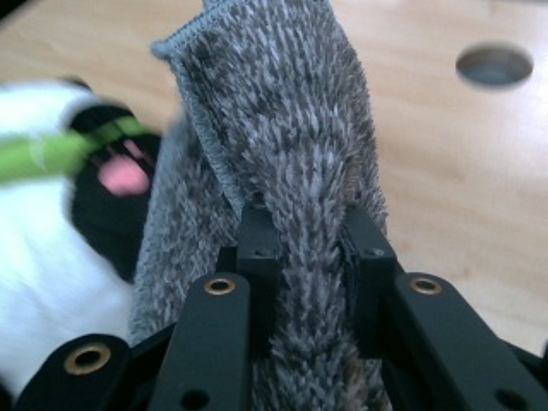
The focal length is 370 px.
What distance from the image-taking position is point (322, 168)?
0.295 feet

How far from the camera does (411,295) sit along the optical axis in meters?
0.069

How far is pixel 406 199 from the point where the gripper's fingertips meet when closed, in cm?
13.6

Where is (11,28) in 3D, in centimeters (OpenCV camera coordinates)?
(-32.9, -22.2, 45.8)

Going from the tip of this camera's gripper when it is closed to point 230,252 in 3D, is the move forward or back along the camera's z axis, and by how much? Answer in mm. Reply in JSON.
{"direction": "back", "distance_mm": 25}

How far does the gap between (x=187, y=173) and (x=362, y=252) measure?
59 millimetres

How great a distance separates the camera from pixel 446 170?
232 millimetres

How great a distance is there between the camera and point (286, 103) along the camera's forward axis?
0.094m

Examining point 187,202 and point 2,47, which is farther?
point 2,47

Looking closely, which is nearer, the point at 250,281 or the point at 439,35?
the point at 250,281

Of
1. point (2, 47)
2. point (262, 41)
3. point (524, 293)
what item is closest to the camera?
point (262, 41)

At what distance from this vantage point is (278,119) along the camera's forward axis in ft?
0.306

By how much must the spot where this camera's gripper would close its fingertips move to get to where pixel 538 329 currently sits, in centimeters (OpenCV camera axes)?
(11.8, 5.2, 6.4)

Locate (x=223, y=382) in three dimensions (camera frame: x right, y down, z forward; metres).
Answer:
(-0.007, 0.024, 0.049)

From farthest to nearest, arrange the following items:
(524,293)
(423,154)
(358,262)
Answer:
(423,154)
(524,293)
(358,262)

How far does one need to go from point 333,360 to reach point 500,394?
1.40 inches

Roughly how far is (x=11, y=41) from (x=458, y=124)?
1.638ft

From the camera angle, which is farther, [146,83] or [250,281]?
[146,83]

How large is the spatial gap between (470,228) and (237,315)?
0.614ft

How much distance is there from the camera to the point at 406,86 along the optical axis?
0.907ft

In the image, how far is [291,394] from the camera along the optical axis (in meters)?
0.078

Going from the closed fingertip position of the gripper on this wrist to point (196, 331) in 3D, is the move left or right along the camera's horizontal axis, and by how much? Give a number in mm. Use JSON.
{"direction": "left", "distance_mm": 20}

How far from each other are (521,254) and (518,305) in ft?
0.094

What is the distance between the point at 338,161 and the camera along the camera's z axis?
92mm

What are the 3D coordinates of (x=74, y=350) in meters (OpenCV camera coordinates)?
(-0.031, 0.022, 0.057)

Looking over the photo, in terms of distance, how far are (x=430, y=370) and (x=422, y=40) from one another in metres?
0.308

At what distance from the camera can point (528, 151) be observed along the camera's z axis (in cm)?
22.8
